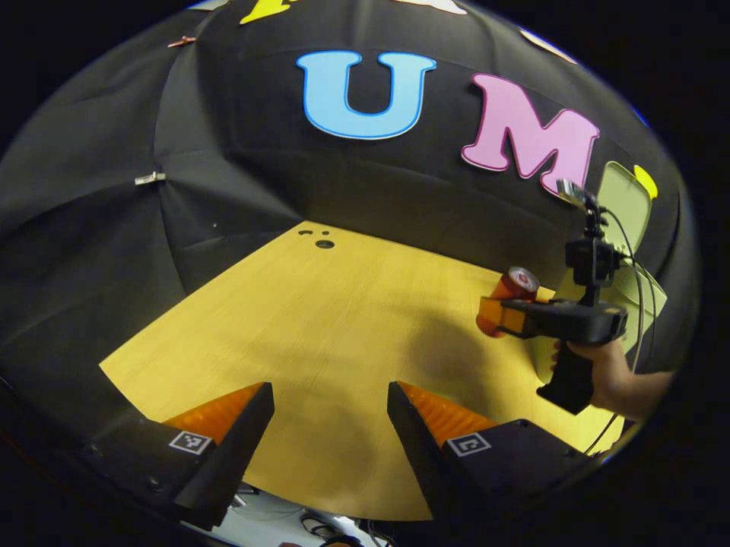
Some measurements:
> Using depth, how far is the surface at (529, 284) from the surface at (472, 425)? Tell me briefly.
Approximately 23.0 centimeters.
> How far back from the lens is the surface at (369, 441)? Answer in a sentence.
It's about 23.8 centimeters away.
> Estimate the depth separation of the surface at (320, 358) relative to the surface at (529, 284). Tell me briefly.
9.9 centimeters.
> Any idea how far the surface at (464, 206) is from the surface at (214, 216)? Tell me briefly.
Just about 75.2 centimeters.
